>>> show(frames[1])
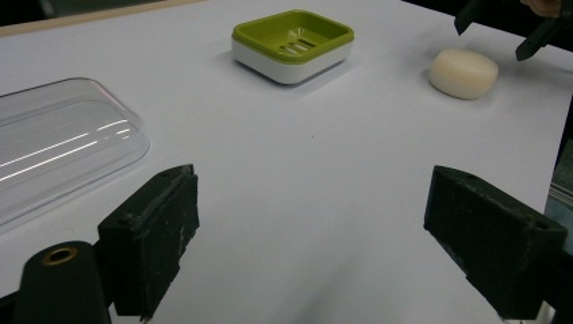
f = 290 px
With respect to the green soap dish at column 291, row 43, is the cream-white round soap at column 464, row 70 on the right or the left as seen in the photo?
Right
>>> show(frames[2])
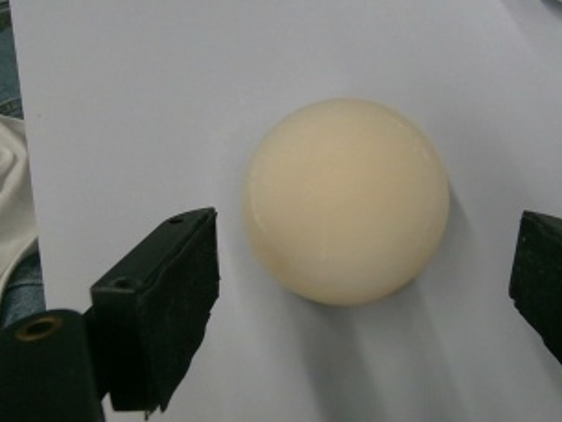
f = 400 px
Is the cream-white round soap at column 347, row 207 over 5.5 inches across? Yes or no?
No
